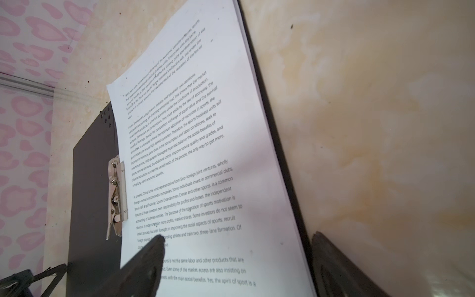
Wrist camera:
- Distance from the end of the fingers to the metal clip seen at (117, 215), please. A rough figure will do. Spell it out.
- nineteen centimetres
